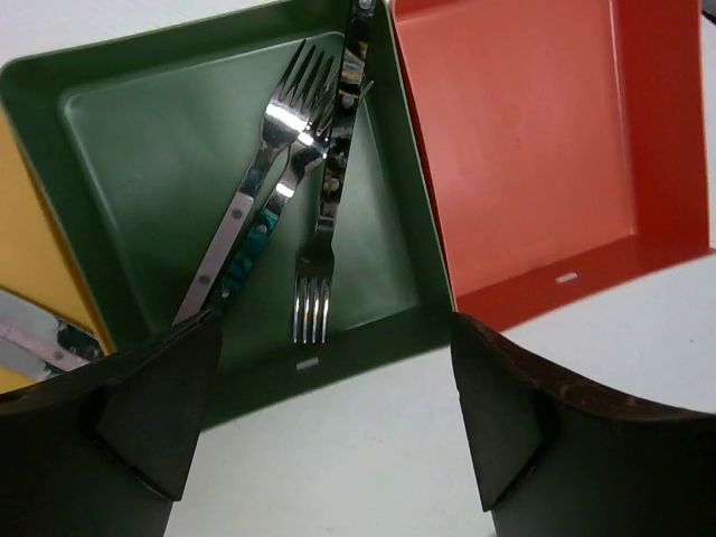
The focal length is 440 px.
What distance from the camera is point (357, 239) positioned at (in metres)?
0.30

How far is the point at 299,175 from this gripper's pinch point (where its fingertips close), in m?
0.15

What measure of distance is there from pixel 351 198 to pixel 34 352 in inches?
8.60

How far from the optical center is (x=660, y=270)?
0.28 meters

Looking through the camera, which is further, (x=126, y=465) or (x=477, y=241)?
(x=477, y=241)

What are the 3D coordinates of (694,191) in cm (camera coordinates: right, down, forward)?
(22.9, -5.4, 28.8)

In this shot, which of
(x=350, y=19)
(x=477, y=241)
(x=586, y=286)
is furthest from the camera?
(x=477, y=241)

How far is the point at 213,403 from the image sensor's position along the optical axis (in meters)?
0.27

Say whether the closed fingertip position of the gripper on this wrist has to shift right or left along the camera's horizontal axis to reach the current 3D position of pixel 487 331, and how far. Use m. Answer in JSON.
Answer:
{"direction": "right", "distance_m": 0.043}

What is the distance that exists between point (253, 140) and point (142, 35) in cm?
8.2

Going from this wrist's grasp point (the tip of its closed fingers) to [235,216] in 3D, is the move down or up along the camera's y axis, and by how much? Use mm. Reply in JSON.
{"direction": "up", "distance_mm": 52}

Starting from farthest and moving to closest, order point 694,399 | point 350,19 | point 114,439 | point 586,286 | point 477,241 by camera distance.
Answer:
point 694,399 > point 477,241 > point 586,286 > point 350,19 > point 114,439

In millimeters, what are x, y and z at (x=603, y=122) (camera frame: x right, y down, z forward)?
(185, -109, 316)

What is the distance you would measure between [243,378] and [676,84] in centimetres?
33.6

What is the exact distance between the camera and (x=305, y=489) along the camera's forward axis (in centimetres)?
33.6

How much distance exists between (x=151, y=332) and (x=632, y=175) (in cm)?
36.1

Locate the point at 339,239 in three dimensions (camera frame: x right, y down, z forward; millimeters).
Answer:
(-7, -22, 295)

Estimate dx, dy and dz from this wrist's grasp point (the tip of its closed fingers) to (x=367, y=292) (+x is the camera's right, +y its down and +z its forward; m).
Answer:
(0.018, -0.003, 0.158)

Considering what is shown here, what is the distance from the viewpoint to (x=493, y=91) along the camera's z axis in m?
0.29

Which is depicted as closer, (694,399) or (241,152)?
(241,152)

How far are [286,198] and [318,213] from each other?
0.93 inches

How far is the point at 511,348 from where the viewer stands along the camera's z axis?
0.11m

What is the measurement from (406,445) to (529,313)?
0.487 feet

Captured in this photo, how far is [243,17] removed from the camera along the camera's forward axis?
0.22 metres

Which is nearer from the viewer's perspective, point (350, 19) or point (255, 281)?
point (350, 19)

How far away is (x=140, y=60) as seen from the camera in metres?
0.24

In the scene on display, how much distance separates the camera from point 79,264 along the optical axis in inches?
8.44
